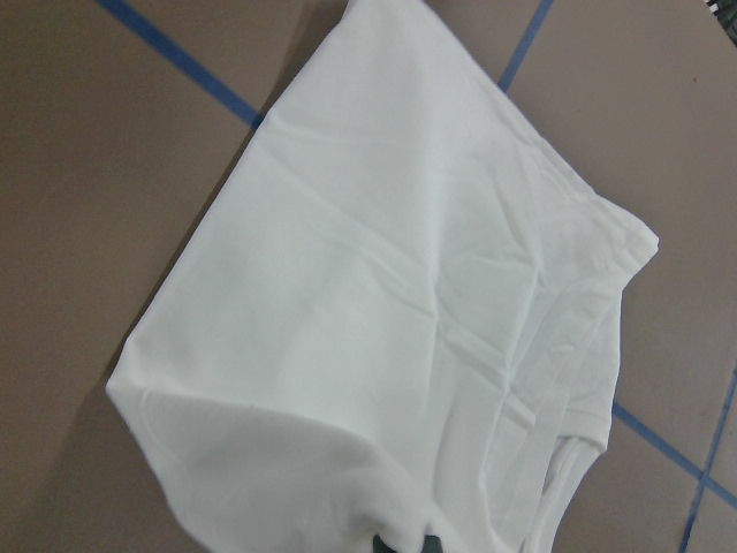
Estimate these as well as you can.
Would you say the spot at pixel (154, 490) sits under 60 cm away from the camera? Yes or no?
yes
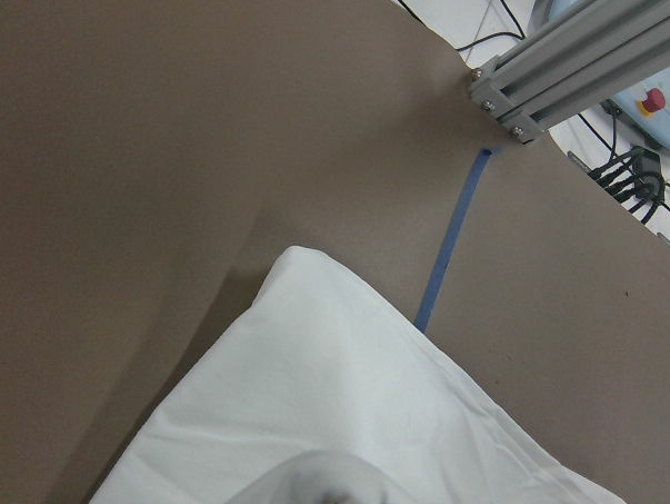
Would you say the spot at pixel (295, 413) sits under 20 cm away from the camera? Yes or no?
no
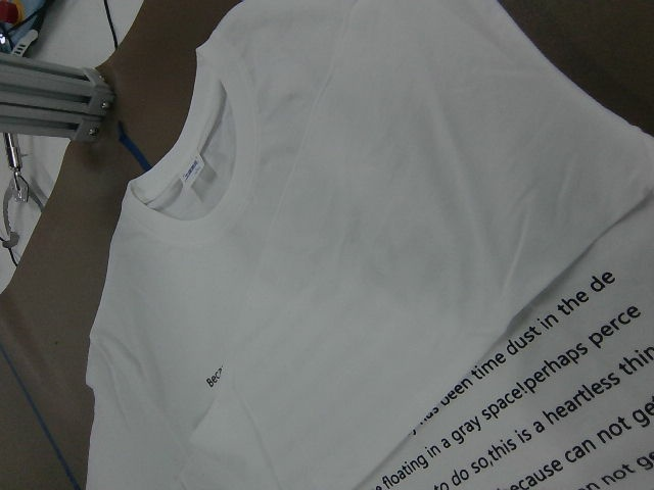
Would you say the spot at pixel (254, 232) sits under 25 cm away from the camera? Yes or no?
no
